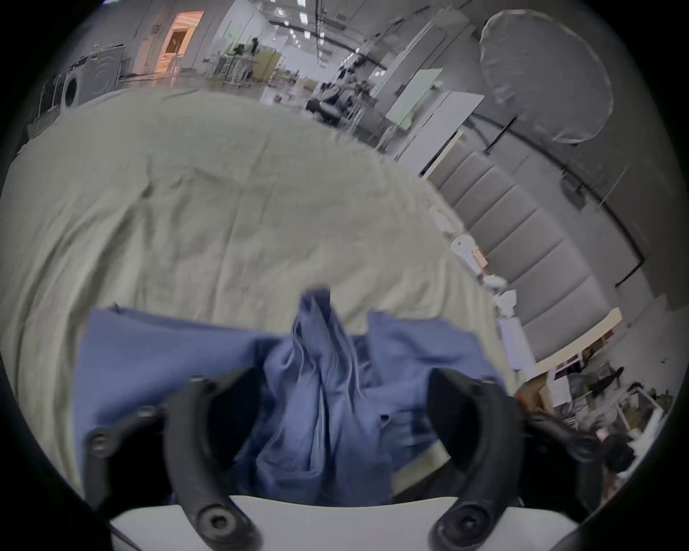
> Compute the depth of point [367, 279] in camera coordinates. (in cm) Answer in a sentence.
From where the picture was taken, point [367, 279] is about 30.9 cm away.
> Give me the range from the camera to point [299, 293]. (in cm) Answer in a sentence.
Point [299, 293] is at a depth of 22.4 cm.
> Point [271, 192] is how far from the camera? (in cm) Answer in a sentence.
Point [271, 192] is at a depth of 30.9 cm.
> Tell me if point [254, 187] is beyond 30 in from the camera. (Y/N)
N
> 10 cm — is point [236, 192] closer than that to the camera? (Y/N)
N
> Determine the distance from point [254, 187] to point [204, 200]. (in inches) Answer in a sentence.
As the crow flies, point [254, 187] to point [204, 200] is 3.8 in.
